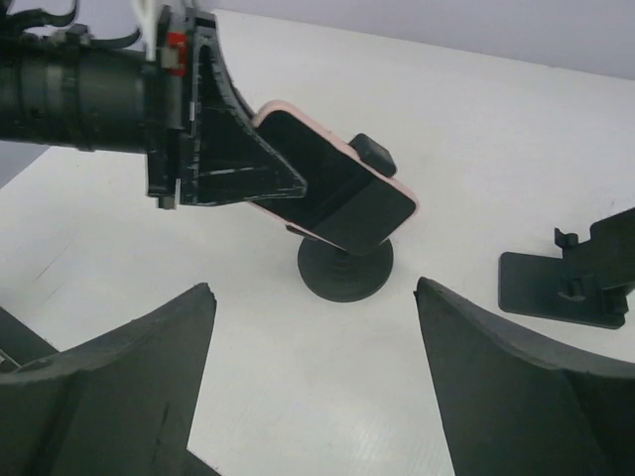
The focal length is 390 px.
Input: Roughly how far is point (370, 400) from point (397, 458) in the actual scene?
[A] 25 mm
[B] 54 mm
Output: [B]
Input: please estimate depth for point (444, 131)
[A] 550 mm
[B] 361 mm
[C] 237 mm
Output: [A]
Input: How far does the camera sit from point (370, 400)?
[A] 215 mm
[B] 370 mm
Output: [B]
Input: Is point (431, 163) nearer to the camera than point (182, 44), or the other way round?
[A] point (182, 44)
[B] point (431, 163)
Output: [A]
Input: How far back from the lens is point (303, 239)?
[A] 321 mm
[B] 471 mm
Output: [B]
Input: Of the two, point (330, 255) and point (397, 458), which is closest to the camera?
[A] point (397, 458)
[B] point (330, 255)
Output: [A]
